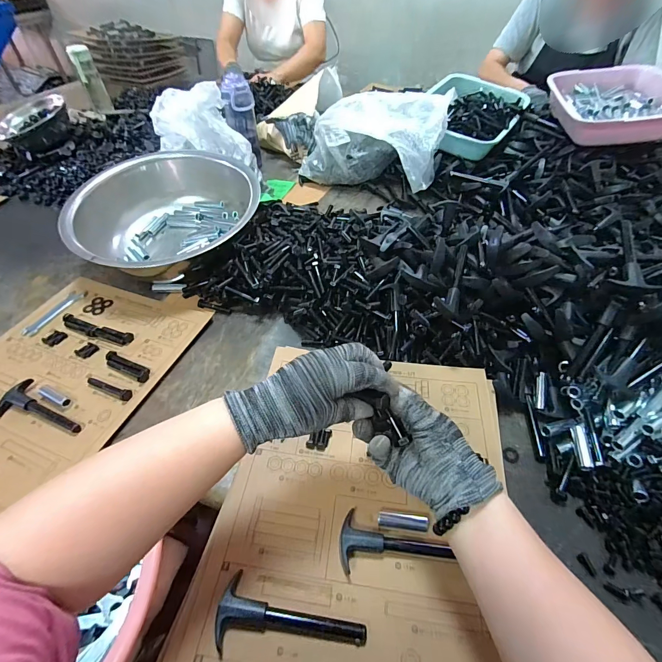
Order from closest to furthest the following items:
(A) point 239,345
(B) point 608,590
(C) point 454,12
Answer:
(B) point 608,590 < (A) point 239,345 < (C) point 454,12

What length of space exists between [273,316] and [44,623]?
1.491ft

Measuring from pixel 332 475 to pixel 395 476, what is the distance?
0.334 feet

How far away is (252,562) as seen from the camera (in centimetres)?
34.5

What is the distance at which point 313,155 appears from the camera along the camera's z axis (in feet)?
3.007

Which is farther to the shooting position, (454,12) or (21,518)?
(454,12)

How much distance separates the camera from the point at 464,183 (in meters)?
0.818

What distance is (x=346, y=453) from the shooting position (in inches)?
16.53

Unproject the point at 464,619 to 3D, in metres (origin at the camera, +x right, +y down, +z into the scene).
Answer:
(0.118, 0.256, 0.310)

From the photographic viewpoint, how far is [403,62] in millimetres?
2174

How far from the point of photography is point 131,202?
710 mm

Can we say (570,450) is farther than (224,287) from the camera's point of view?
No

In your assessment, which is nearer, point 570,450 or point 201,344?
point 570,450

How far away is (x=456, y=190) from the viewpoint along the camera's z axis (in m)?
0.829

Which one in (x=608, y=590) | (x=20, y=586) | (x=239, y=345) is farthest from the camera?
(x=239, y=345)

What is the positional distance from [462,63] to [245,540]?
8.520ft

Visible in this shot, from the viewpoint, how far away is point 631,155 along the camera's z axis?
2.530ft

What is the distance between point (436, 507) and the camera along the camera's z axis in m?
0.293

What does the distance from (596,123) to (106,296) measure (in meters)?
1.052

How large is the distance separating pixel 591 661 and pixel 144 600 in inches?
17.08

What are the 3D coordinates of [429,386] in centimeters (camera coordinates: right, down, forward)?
(13.6, 7.7, 48.3)

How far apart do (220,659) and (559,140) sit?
3.600ft

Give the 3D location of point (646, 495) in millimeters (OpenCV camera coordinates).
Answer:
(339, 177, 376)
